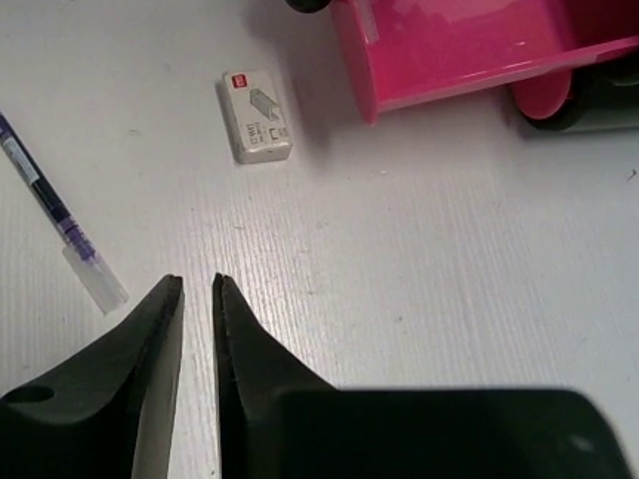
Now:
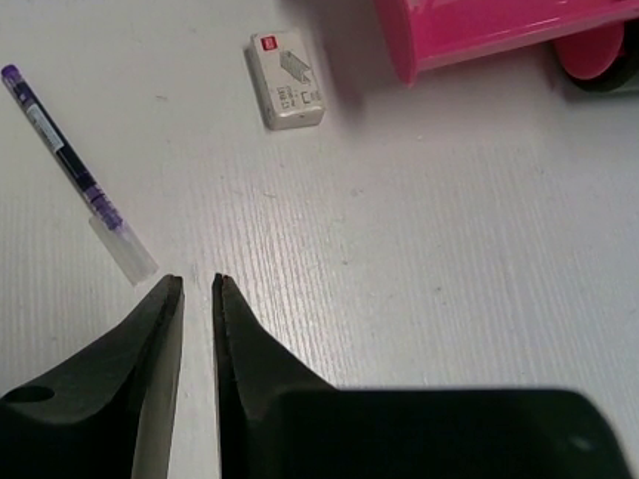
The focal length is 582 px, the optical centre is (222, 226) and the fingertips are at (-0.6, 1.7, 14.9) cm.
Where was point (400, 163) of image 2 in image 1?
[364, 197]
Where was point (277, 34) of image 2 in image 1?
[247, 73]
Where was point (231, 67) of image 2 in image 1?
[202, 103]
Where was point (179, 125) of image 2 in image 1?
[152, 158]
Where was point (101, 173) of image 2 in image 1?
[75, 205]
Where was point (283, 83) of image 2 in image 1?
[252, 120]
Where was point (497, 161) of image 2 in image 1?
[457, 195]
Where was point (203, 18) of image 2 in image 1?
[176, 56]
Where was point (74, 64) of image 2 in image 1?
[51, 98]
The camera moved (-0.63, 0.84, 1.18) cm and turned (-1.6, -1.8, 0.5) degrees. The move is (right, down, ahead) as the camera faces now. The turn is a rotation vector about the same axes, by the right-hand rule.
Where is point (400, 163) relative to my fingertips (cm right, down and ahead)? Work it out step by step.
In image 1: (364, 197)
Lens distortion: small
Corrected for the turn = (364, 197) rotated by (1.6, 1.8, -0.5) degrees = (383, 179)
Parallax in x = 383 - 400 = -17 px
Pixels from centre = 383 - 222 = 161 px
Depth = (focal length * move right - pixels from centre * move ahead) / parallax = (582 * (-0.63) - 161 * 1.18) / (-17) = (-366.66 - 189.98) / (-17) = -556.64 / (-17) = 32.7 cm
Right of the camera = (x - centre x) * depth / focal length = (400 - 222) * 32.7 / 582 = 10.0 cm
Down from the camera = (y - centre y) * depth / focal length = (163 - 226) * 32.7 / 582 = -3.5 cm
From the fingertips = (right, down, depth) - fingertips = (10.0, -3.5, 32.7) - (-0.6, 1.7, 14.9) = (10.6, -5.2, 17.8) cm
Between the fingers? no
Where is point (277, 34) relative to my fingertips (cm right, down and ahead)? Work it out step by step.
In image 1: (247, 73)
Lens distortion: small
Corrected for the turn = (247, 73) rotated by (1.6, 1.8, -0.5) degrees = (264, 55)
Parallax in y = 55 - 34 = 21 px
Pixels from centre = 55 - 226 = -171 px
Depth = (focal length * move down - pixels from centre * move ahead) / parallax = (582 * 0.84 - (-171) * 1.18) / 21 = (488.88 - (-201.78)) / 21 = 690.66 / 21 = 32.9 cm
Right of the camera = (x - centre x) * depth / focal length = (277 - 222) * 32.9 / 582 = 3.1 cm
Down from the camera = (y - centre y) * depth / focal length = (34 - 226) * 32.9 / 582 = -10.9 cm
From the fingertips = (right, down, depth) - fingertips = (3.1, -10.9, 32.9) - (-0.6, 1.7, 14.9) = (3.7, -12.6, 18.0) cm
Between the fingers? no
